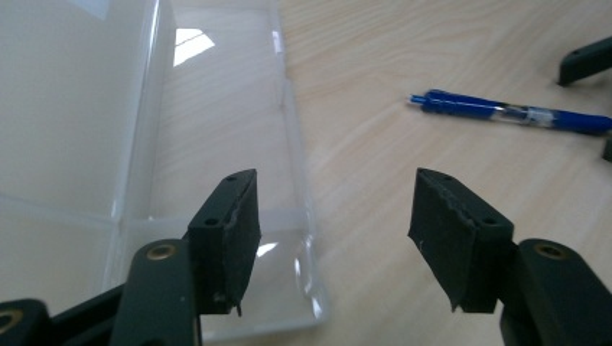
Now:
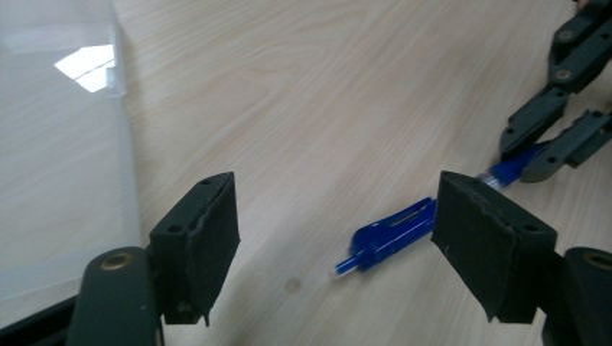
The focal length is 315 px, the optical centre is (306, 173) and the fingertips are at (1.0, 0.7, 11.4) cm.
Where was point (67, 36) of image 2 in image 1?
[232, 19]
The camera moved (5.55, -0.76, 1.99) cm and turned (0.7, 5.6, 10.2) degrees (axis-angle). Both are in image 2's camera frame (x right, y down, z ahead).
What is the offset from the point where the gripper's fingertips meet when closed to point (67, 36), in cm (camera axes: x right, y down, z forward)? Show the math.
Same point in image 1: (232, 19)
Lens distortion: small
Without the rotation = (232, 19) rotated by (-0.7, -5.6, -10.2) degrees = (172, 37)
Disparity in x = 172 - 67 = 105 px
Pixels from centre = 172 - 306 = -134 px
Depth = (focal length × move right - pixels from centre × move ahead) / disparity = (315 × 5.55 - (-134) × 1.99) / 105 = (1748.25 - (-266.66)) / 105 = 2014.91 / 105 = 19.2 cm
Right of the camera ≈ -14.8 cm
Down from the camera ≈ -8.5 cm
From the fingertips = (right, down, depth) - fingertips = (-14.8, -8.5, 19.2) - (1.0, 0.7, 11.4) = (-15.8, -9.2, 7.8) cm
Between the fingers? no
